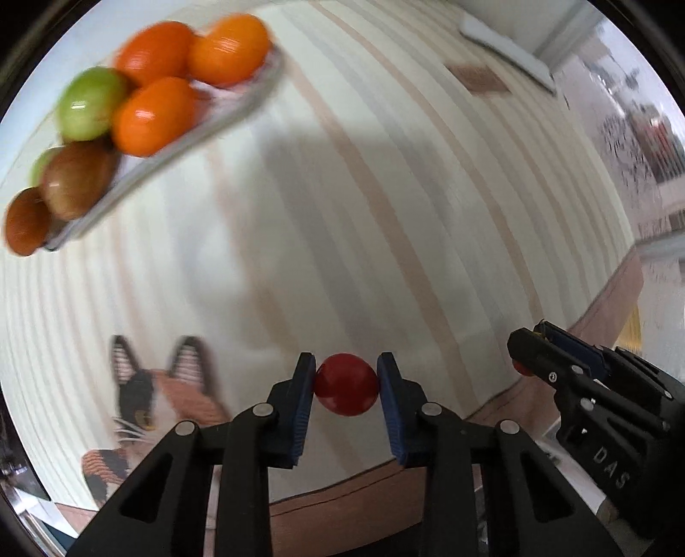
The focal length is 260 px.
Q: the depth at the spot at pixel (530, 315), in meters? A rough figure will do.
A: about 0.16 m
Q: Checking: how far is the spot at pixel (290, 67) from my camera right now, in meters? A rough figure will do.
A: about 0.16 m
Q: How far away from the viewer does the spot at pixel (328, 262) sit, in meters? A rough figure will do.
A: about 0.15 m
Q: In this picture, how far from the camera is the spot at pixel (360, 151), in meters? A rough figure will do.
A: about 0.16 m
